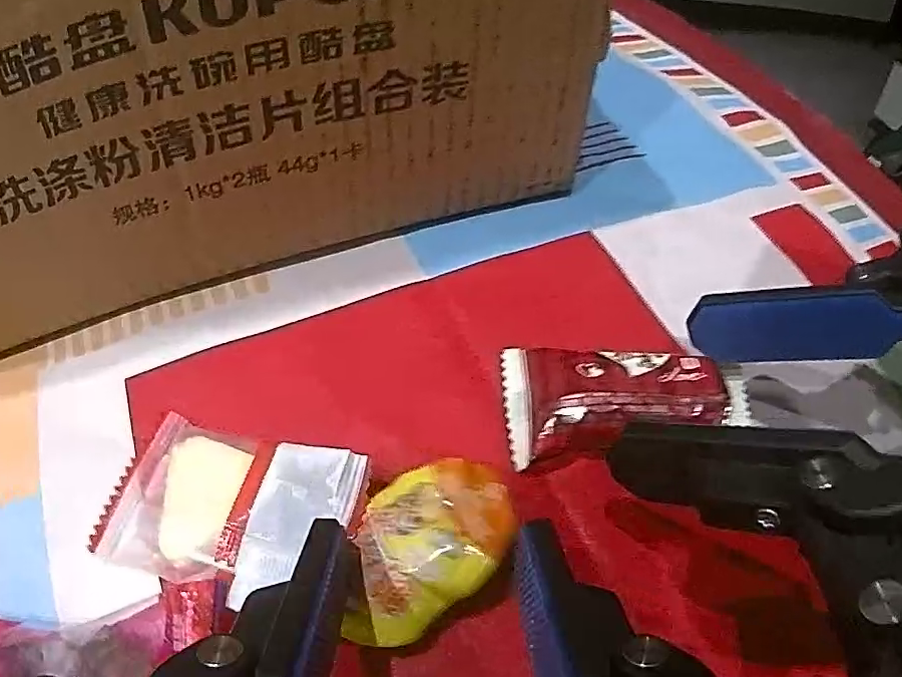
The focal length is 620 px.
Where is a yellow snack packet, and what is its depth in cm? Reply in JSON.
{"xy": [427, 552], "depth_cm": 12.0}
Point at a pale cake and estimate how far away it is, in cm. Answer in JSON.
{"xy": [229, 489], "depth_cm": 13.5}
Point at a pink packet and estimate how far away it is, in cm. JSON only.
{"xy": [36, 650], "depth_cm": 10.6}
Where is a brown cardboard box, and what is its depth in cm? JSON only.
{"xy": [198, 30], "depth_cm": 11.7}
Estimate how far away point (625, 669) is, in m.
0.07
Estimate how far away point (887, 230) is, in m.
0.22
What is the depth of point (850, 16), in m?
2.07
